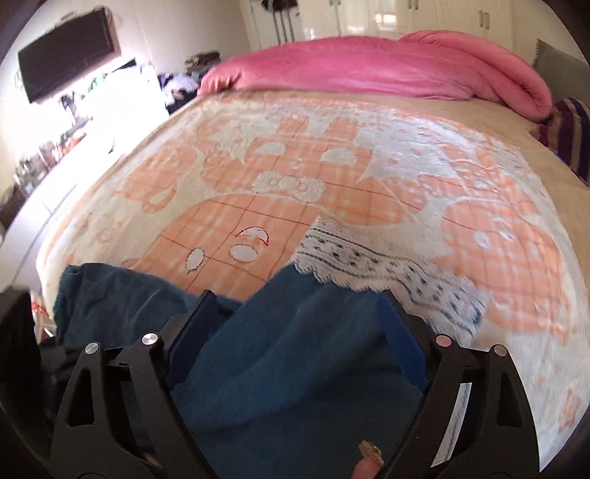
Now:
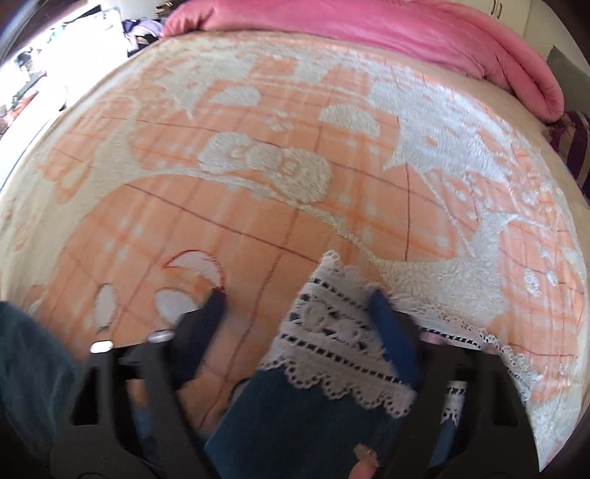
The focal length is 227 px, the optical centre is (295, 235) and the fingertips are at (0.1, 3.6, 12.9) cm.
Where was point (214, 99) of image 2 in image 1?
[256, 151]
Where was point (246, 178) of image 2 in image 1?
[279, 193]
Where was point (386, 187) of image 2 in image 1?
[356, 191]
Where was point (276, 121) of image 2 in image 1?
[295, 163]
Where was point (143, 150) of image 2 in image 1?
[214, 181]
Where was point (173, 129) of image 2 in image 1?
[233, 170]
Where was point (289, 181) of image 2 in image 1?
[302, 193]
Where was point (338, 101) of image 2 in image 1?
[333, 146]
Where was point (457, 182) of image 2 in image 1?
[408, 183]
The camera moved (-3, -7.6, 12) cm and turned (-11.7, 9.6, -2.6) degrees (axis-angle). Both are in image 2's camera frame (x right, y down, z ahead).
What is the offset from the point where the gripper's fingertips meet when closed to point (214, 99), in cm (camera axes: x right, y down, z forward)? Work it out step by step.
In image 1: (256, 151)
Lens distortion: too large to triangulate
Estimated depth ≈ 20.9 cm
Right of the camera ≈ -9.0 cm
Down from the camera ≈ -15.2 cm
Offset = (right, down, depth) − fingertips = (-9.0, -15.2, 20.9) − (0.1, 3.6, 12.9) = (-9.1, -18.8, 8.0) cm
Between the fingers? no
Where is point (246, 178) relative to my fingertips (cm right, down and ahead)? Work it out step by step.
In image 1: (279, 193)
Lens distortion: small
Without the rotation = (279, 193) rotated by (11.7, -9.6, 2.6) degrees = (241, 139)
Parallax in y = 139 − 178 = -39 px
Pixels from centre = 139 − 235 = -96 px
Depth = (focal length × move down − pixels from centre × move ahead) / parallax = (227 × (-7.6) − (-96) × 12) / (-39) = (-1725.2 − (-1152)) / (-39) = -573.2 / (-39) = 14.7 cm
Right of the camera ≈ -3.3 cm
Down from the camera ≈ -3.8 cm
Offset = (right, down, depth) − fingertips = (-3.3, -3.8, 14.7) − (0.1, 3.6, 12.9) = (-3.4, -7.4, 1.8) cm
Between the fingers? no
